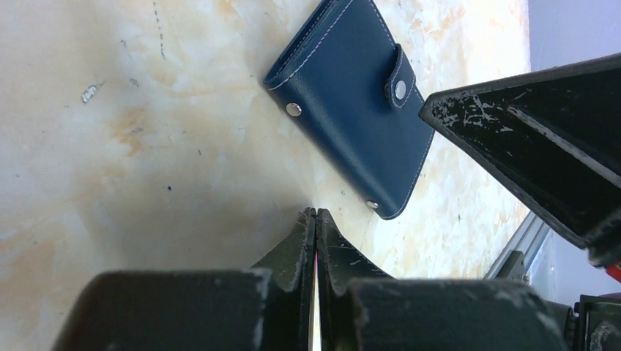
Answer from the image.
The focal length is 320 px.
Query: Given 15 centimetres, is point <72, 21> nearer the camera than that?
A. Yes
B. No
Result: A
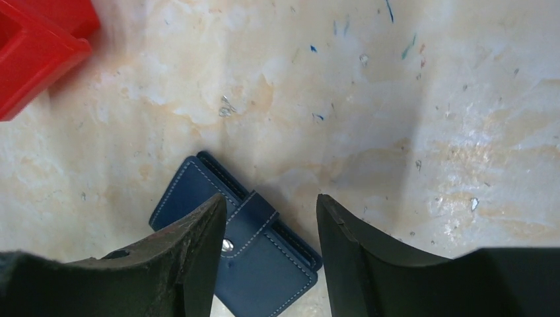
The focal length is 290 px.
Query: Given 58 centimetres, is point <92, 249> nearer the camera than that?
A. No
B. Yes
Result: B
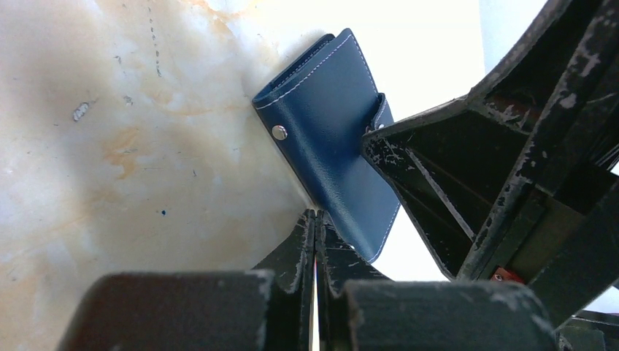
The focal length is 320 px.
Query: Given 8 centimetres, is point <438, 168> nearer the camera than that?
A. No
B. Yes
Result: A
